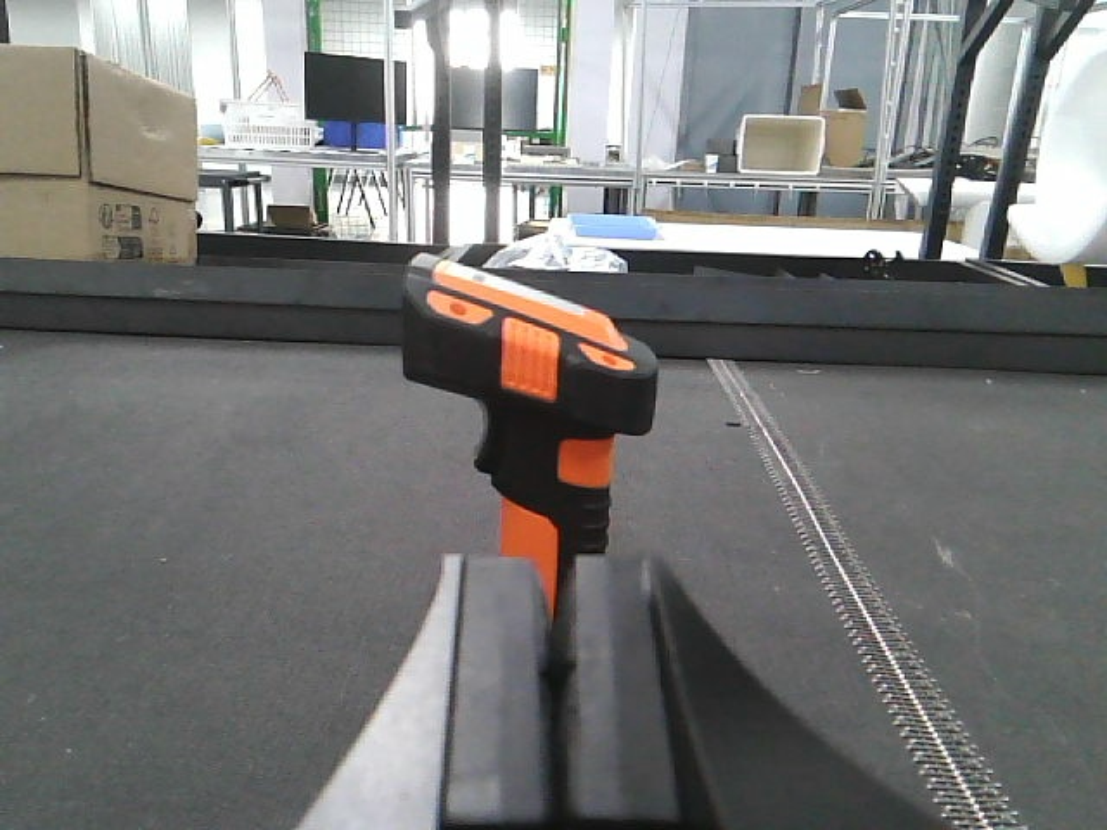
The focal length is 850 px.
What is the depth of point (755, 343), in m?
0.904
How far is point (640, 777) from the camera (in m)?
0.073
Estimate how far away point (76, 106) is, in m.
0.887
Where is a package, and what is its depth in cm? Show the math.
Location: (97, 151)
Edge pixels: (98, 59), (98, 258)
Size in the image = 258 - 59 = 199 px
Actual size ≈ 21.1 cm
Distance = focal length * actual size / size in the image = 850 * 21.1 / 199 = 90.1 cm
